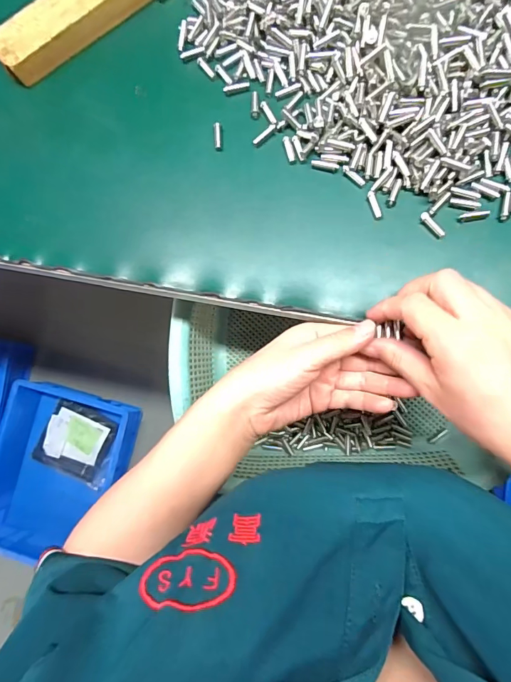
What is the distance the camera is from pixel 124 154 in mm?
352

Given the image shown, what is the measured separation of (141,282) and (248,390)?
4.83 inches

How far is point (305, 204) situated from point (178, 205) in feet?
0.338

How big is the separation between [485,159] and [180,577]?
34.1 cm

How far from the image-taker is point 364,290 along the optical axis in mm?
308

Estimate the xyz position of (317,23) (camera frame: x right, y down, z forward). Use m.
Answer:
(0.048, -0.243, 0.316)

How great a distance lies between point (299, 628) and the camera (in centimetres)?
17.7

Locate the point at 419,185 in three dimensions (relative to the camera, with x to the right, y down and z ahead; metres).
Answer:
(0.121, -0.115, 0.305)

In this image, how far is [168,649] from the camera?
182mm

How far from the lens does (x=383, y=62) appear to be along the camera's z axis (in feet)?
1.000

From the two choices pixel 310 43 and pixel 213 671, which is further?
pixel 310 43

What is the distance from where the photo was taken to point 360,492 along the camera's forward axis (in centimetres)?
23.6

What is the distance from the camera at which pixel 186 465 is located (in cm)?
30.1

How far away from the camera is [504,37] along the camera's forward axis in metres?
0.294

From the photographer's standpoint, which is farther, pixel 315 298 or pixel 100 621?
pixel 315 298

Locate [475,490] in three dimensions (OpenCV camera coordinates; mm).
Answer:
(132, 89, 247)

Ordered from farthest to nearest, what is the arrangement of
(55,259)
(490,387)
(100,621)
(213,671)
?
(55,259) > (490,387) > (100,621) > (213,671)

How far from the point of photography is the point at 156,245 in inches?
13.04

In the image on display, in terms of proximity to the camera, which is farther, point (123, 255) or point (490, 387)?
point (123, 255)

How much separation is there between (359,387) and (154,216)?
0.699ft

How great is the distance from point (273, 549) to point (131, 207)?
277mm

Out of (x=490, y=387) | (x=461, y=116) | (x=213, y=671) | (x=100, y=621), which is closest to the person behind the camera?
(x=213, y=671)

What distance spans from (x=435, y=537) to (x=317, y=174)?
10.20 inches
